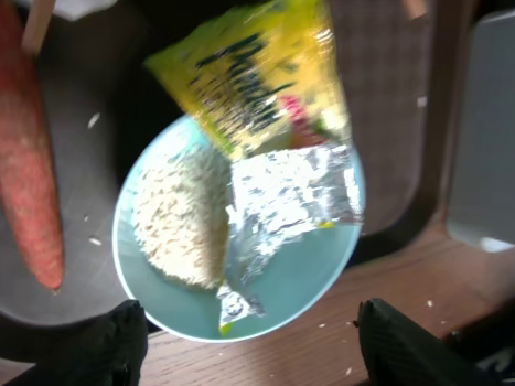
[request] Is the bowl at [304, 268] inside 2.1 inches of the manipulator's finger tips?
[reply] No.
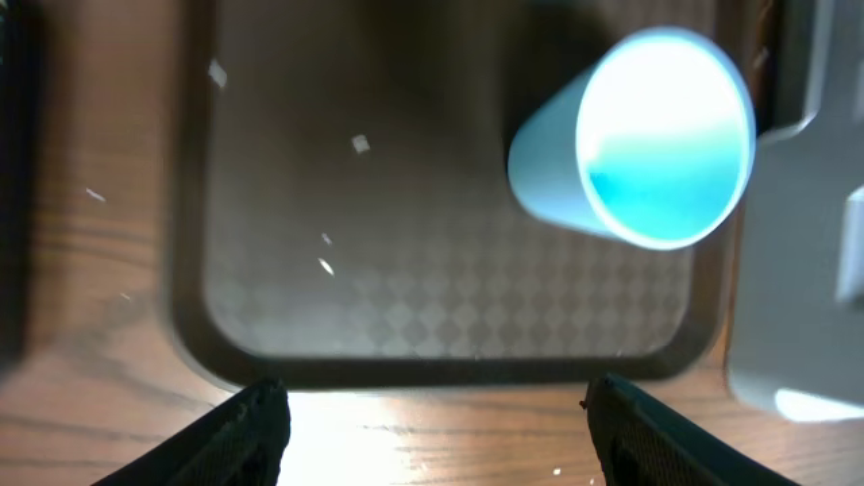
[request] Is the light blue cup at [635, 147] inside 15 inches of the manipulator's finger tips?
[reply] Yes.
